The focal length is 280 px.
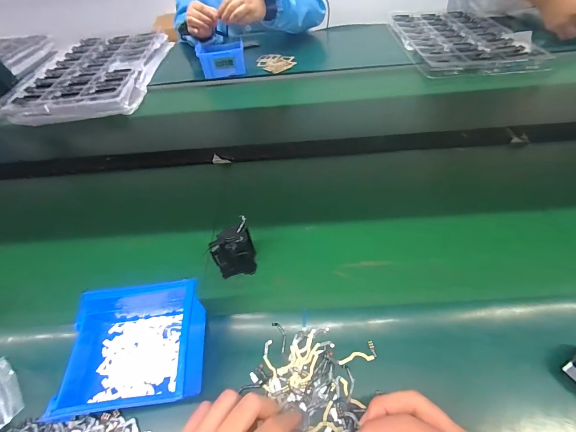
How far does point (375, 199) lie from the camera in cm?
57.6

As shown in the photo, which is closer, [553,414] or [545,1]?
[553,414]

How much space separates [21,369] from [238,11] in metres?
0.825

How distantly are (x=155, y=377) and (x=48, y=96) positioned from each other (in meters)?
0.772

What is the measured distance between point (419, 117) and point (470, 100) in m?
0.217

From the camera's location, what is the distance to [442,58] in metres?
0.698

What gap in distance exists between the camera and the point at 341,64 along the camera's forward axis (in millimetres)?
993

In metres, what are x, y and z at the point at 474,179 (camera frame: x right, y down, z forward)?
(0.376, -0.075, 0.560)

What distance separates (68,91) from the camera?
0.741m

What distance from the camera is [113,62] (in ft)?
2.719

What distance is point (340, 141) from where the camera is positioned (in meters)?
0.555

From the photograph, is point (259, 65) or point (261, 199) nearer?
point (261, 199)

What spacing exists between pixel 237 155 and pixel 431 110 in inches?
31.82

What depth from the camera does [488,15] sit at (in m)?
0.894

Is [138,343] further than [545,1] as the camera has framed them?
No

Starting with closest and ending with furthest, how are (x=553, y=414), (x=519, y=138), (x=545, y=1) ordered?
(x=553, y=414)
(x=519, y=138)
(x=545, y=1)

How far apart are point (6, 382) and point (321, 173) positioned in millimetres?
520

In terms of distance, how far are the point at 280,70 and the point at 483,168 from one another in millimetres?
551

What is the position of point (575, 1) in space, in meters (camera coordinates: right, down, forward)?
(0.710, -0.529, 0.672)

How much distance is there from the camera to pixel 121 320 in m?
0.348

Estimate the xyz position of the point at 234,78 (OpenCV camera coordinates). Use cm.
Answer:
(-14.5, -37.6, 77.5)

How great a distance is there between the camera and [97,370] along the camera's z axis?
31.5 centimetres

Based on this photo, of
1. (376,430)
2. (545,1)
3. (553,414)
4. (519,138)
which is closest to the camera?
(376,430)
